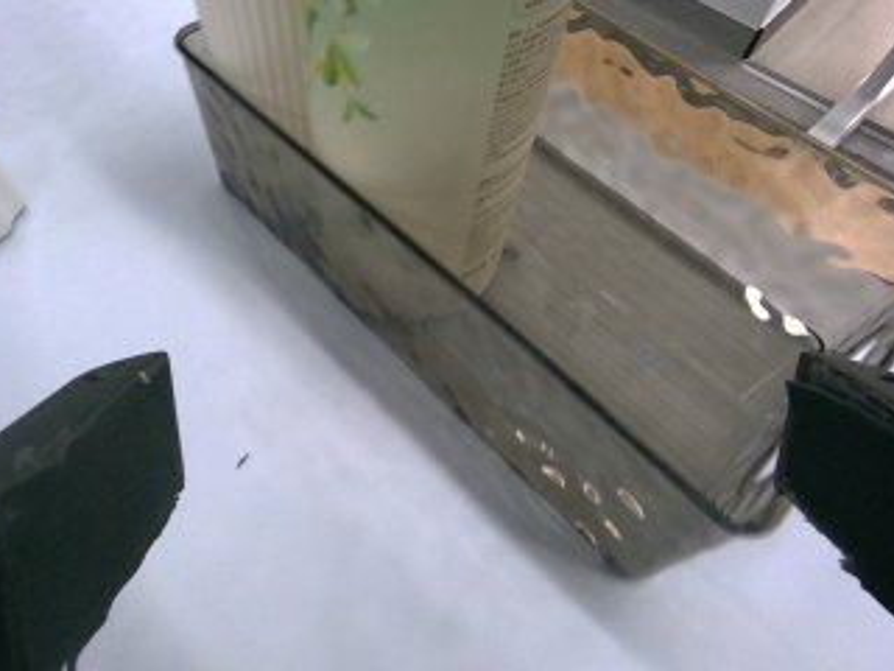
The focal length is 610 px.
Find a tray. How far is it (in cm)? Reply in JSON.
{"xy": [713, 253], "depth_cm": 28.7}
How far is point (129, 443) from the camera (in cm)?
7.3
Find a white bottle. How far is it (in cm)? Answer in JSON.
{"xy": [431, 71], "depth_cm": 15.5}
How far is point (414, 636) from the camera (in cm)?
19.9
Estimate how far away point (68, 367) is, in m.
0.241
